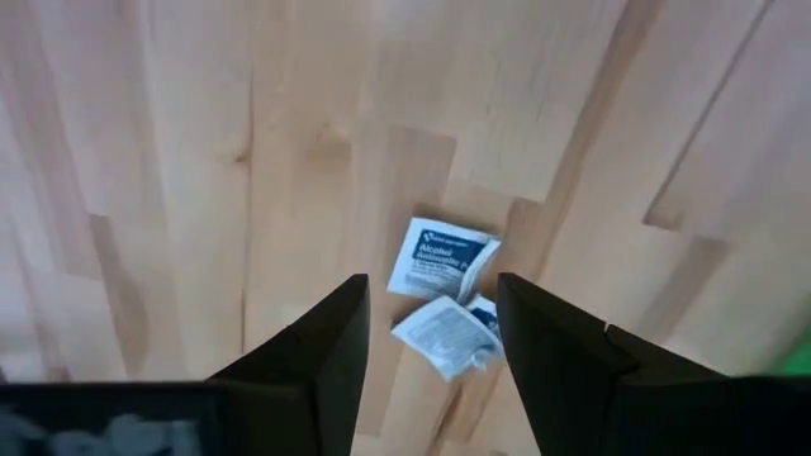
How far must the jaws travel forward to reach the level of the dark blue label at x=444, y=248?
8.5 cm.
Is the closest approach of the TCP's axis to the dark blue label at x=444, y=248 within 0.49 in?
No.
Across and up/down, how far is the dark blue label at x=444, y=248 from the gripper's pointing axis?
Right by 0.9 cm and down by 2.3 cm.
